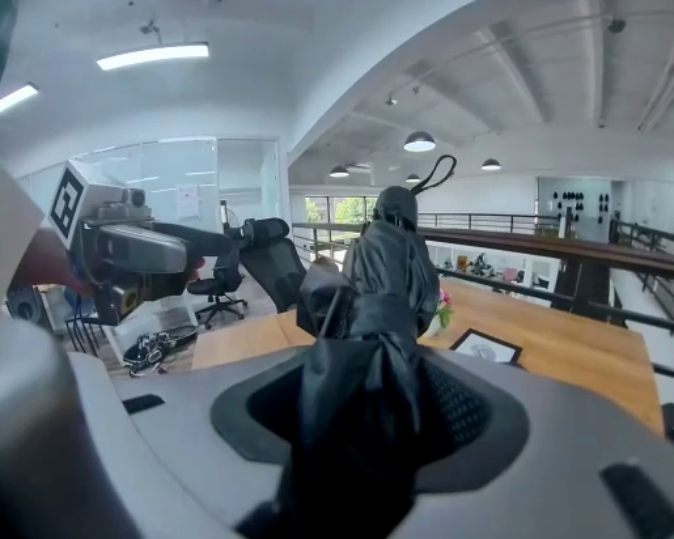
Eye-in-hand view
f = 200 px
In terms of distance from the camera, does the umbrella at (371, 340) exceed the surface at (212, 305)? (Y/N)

N

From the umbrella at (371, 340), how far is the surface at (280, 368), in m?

roughly 0.04 m

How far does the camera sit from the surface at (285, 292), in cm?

roughly 136 cm

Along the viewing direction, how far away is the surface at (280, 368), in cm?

roughly 8 cm

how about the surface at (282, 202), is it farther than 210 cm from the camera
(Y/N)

Y

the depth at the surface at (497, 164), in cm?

roughly 366 cm

